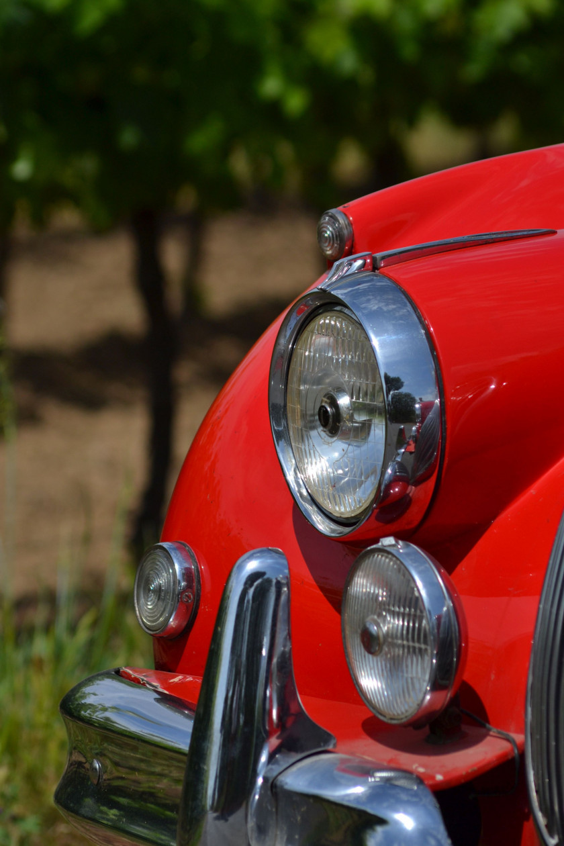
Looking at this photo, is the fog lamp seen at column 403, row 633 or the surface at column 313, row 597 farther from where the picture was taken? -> That would be the surface at column 313, row 597.
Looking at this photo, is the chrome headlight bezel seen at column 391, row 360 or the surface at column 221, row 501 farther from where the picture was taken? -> That would be the surface at column 221, row 501.
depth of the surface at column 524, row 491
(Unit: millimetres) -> I'd estimate 1123 millimetres.
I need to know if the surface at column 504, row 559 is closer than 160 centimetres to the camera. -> yep
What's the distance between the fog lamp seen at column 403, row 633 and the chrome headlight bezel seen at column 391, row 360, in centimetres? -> Looks like 21.5 centimetres.
